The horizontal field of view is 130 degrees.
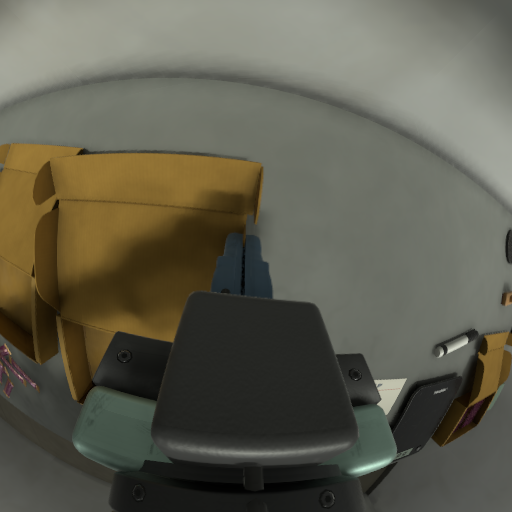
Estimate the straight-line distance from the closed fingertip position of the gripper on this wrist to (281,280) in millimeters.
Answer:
87

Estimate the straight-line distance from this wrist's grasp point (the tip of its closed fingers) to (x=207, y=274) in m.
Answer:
0.040

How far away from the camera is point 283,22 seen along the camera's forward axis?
12.6 centimetres

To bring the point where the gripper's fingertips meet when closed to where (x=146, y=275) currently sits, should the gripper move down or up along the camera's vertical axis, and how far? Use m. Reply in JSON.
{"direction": "down", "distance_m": 0.025}

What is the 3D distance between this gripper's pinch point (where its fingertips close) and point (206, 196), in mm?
47

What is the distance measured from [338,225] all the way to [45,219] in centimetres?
30.2

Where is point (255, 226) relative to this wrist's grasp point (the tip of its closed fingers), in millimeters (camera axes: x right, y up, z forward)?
(9, 22, 64)

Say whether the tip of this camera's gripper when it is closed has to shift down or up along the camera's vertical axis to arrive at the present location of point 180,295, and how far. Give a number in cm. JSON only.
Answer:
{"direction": "down", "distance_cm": 4.2}

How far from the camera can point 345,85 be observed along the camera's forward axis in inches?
7.88

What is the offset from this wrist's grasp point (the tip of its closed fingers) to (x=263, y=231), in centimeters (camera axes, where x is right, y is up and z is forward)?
(1.7, 1.7, 6.5)

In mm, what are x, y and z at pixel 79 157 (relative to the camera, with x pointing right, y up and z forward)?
(-150, 84, 139)

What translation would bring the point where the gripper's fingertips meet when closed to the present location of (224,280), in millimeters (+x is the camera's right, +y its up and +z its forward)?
(-5, -21, -60)

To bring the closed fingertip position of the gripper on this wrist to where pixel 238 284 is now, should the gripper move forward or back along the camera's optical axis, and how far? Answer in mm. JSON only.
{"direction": "back", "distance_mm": 59}

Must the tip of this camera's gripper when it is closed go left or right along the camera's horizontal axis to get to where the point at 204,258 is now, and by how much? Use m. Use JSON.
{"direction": "left", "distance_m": 0.032}

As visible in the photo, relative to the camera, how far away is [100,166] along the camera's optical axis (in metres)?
0.146

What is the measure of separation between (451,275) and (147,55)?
528 millimetres

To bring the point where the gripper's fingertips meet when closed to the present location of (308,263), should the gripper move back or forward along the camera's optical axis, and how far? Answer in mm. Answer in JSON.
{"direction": "forward", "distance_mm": 72}

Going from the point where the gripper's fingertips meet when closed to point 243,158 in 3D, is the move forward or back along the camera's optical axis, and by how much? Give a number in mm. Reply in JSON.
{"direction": "forward", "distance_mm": 57}

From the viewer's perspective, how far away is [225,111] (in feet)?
0.720

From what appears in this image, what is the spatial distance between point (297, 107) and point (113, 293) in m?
0.281
